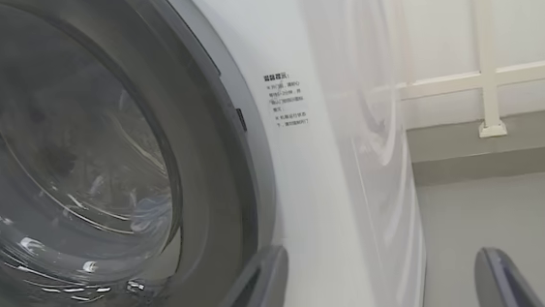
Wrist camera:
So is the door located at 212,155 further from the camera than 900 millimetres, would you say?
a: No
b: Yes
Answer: a
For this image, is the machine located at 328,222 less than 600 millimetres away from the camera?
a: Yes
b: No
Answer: a
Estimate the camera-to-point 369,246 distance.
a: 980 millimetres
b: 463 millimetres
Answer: b
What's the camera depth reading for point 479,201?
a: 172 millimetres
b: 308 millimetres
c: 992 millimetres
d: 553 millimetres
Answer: c
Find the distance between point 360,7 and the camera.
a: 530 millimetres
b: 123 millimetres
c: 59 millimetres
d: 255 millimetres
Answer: a
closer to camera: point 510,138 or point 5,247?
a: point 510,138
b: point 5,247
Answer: b
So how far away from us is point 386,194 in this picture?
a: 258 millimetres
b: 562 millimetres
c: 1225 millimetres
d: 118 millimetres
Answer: b
